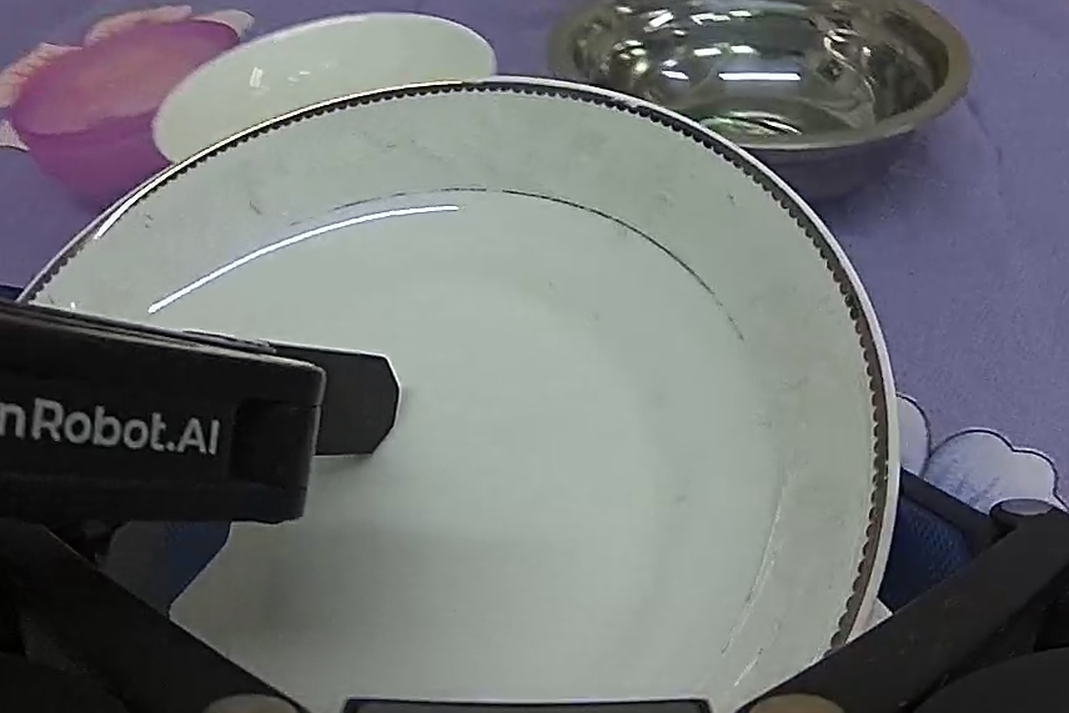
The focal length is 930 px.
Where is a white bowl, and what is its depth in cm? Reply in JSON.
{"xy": [331, 59], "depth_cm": 33.7}
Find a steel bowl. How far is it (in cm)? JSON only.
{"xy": [817, 70], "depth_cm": 32.6}
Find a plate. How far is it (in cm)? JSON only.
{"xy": [630, 481], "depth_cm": 14.3}
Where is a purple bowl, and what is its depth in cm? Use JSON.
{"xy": [109, 86], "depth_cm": 37.2}
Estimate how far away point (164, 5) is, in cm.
53.6
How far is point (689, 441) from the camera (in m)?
0.143
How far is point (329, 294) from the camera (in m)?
0.179
